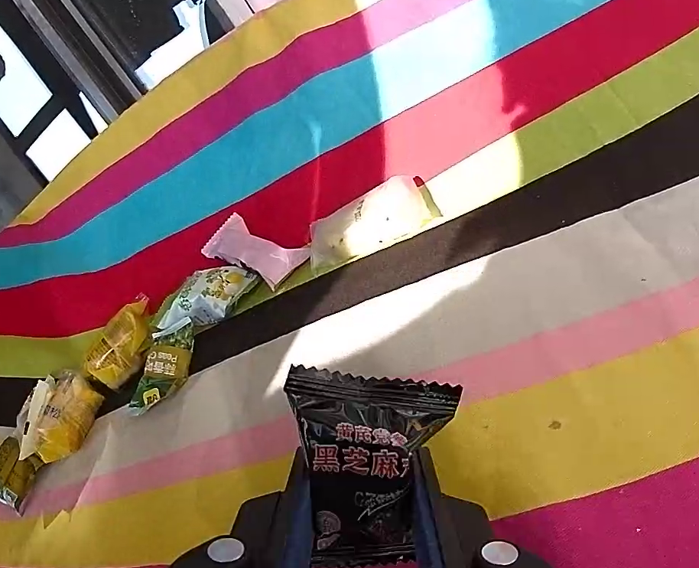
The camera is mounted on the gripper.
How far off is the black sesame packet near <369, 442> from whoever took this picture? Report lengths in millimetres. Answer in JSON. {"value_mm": 101}
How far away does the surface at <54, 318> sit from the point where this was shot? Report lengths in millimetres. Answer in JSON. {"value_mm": 378}
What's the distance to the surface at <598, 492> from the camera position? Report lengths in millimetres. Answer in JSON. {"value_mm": 109}
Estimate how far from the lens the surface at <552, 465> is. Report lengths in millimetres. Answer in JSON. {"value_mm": 124}
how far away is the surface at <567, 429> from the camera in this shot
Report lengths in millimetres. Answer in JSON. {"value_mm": 130}
